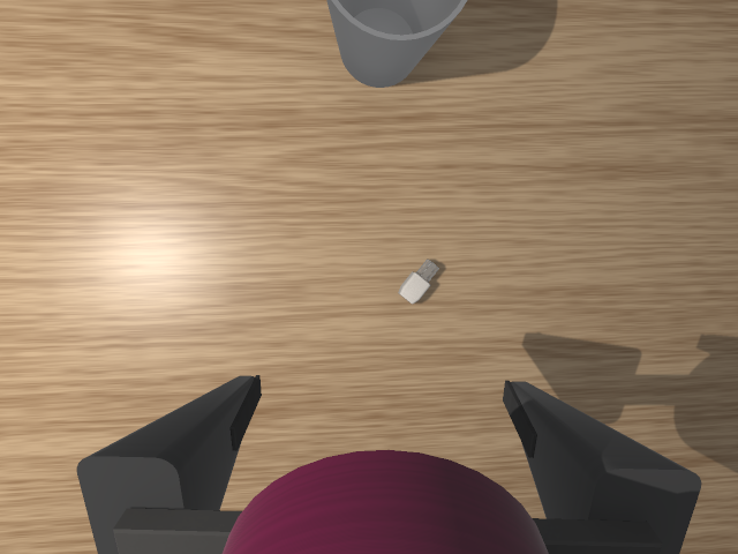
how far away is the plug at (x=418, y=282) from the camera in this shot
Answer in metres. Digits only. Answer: 0.342
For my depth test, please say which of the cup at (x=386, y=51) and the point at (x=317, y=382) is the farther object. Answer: point at (x=317, y=382)
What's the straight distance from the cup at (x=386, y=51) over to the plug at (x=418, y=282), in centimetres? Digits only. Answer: 16.4
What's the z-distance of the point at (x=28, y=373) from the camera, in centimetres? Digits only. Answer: 33.5
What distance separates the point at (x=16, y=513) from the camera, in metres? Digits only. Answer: 0.339
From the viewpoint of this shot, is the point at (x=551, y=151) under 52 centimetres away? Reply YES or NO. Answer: YES
